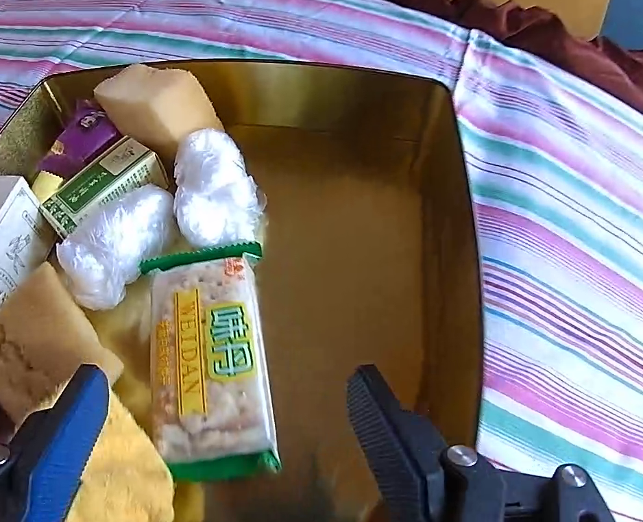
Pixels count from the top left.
(1) How far apart, point to point, are the point at <565, 300> and the point at <68, 116> in metres?
Solution: ~0.358 metres
(2) Need depth of the green-edged cracker packet from the camera. Use metres.
Solution: Depth: 0.166 metres.
(3) Looking at this photo, what's the depth of the green box in metres?
Solution: Close to 0.206 metres.
(4) Find a gold tin and give the pixel.
Solution: <346, 190>
(5) For this image, determine the depth of the point at <69, 108>. Use metres.
Solution: It's about 0.254 metres away.
